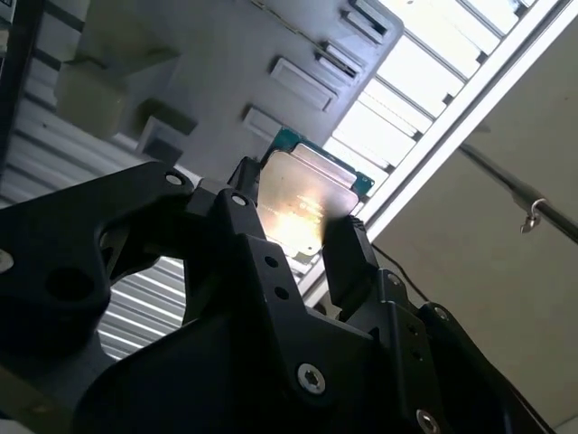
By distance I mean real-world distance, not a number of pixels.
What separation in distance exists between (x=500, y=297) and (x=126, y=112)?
1709 millimetres

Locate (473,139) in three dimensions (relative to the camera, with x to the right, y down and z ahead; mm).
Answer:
(621, -256, 1187)

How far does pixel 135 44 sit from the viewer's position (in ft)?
0.942

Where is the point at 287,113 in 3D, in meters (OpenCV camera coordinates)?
(-0.001, -0.090, 0.314)

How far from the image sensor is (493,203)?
129.0 centimetres

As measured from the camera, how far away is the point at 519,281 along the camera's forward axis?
57.95 inches

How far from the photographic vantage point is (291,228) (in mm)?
153

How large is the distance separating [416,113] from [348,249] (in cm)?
23.2

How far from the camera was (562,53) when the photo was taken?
1.056 metres

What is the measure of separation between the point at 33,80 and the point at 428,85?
1.126 ft

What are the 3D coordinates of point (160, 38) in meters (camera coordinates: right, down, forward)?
(-0.103, -0.143, 0.285)

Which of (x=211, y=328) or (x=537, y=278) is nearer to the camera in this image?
(x=211, y=328)

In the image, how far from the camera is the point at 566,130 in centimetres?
117.3

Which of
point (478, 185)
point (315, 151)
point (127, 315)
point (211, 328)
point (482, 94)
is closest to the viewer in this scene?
point (211, 328)

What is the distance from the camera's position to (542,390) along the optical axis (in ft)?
6.187

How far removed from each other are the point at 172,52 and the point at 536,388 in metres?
2.377

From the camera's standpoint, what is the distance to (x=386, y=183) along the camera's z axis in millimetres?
359

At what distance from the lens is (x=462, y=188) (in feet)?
4.142

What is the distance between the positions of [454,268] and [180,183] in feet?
5.008

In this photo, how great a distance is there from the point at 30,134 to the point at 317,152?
12.65 inches

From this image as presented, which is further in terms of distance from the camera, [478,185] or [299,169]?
[478,185]

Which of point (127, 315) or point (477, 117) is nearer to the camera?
point (477, 117)

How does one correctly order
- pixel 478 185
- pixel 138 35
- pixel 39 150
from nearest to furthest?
pixel 138 35, pixel 39 150, pixel 478 185
